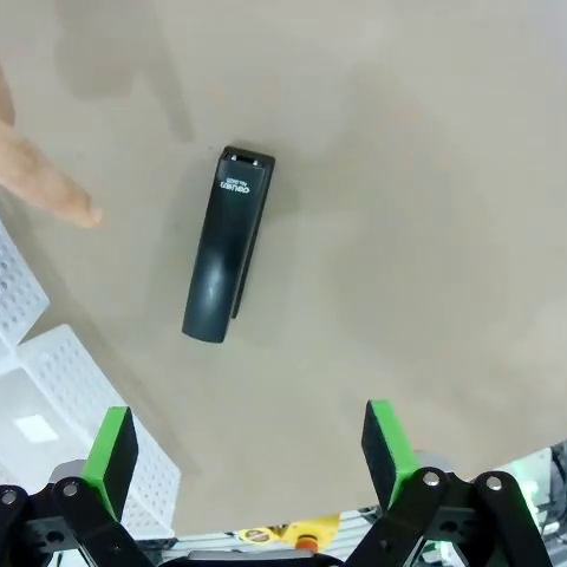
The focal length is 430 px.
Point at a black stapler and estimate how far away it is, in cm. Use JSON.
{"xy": [245, 171], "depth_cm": 23.0}
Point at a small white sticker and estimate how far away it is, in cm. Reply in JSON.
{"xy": [32, 425], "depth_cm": 41.8}
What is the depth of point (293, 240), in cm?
27.9
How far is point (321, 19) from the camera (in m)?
0.212
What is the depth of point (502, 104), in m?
0.214
